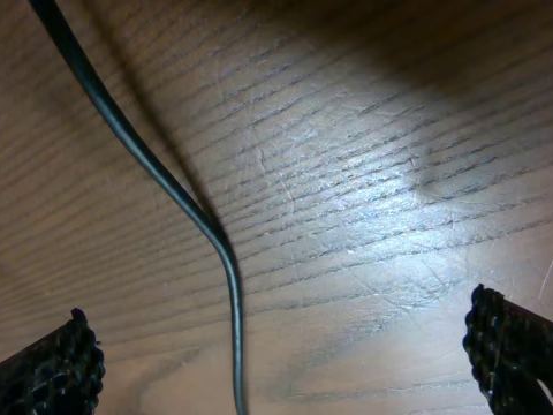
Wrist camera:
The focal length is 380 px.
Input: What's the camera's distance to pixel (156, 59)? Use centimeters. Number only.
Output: 10.2
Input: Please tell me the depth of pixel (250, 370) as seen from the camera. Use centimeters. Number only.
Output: 17.6
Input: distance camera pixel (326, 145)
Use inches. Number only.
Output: 4.3
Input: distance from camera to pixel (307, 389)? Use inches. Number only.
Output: 7.1
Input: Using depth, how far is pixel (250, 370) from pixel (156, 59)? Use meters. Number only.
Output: 0.141
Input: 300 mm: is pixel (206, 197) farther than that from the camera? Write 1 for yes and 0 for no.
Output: 0
